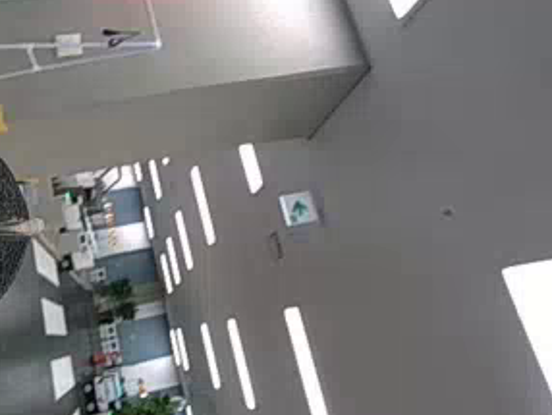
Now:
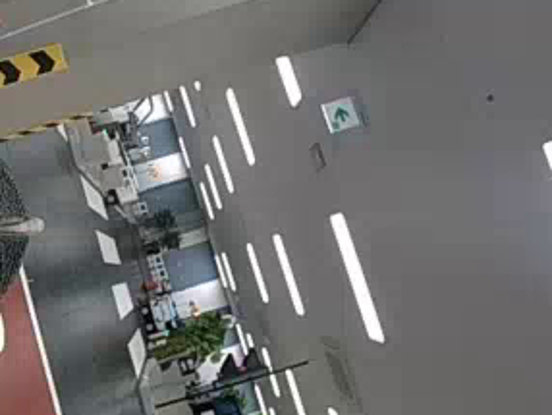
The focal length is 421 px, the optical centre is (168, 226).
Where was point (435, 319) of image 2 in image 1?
out of view
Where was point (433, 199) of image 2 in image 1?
[389, 309]
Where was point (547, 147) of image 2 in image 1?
[506, 273]
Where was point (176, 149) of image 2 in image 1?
[140, 218]
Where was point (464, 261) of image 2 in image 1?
[421, 381]
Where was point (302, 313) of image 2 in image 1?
[252, 407]
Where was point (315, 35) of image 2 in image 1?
[276, 128]
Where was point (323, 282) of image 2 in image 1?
[275, 378]
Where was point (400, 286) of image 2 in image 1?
[354, 396]
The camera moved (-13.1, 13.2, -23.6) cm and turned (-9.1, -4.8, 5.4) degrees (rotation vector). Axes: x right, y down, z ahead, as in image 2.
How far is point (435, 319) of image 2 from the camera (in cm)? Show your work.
Same point in image 1: out of view, so can't triangulate
Depth by eye: about 294.0 cm
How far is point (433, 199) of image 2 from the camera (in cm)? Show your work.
Same point in image 1: (389, 309)
Lens distortion: small
Without the rotation = (389, 309) rotated by (9.1, 4.8, -5.4) degrees = (436, 220)
Shift in y = 220 - 199 = 21 px
Pixels from centre = 220 - 226 = -6 px
Depth = (focal length * move down - pixels from centre * move ahead) / shift = (421 * 13.2 - (-6) * (-23.6)) / 21 = (5557.2 - 141.6) / 21 = 5415.6 / 21 = 257.9 cm
